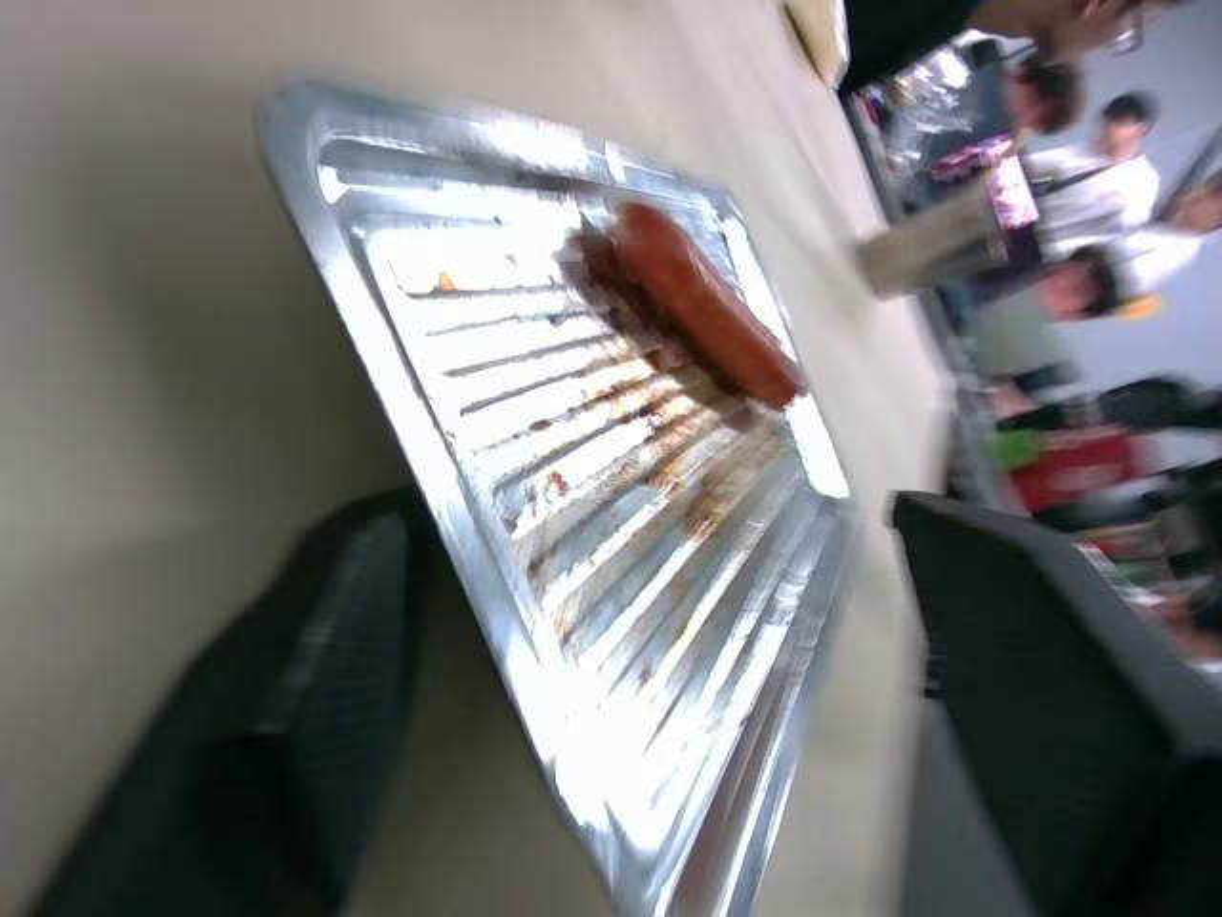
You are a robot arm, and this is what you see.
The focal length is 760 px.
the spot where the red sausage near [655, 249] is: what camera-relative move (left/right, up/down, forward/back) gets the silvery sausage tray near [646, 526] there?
right by 0.3 cm, up by 6.1 cm, forward by 2.7 cm
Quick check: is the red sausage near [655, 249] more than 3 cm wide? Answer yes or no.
no
